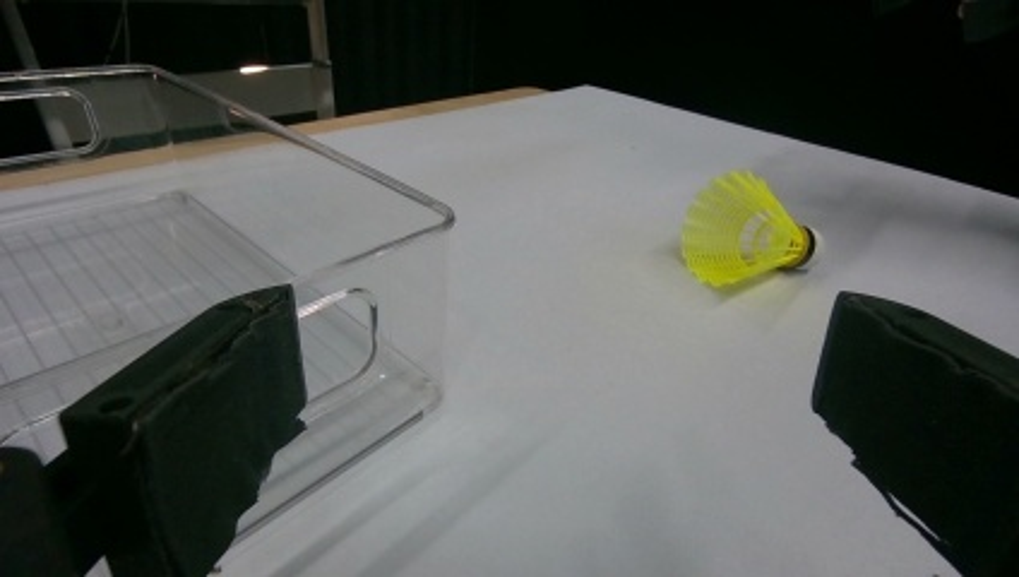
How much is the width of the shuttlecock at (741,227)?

6.4 centimeters

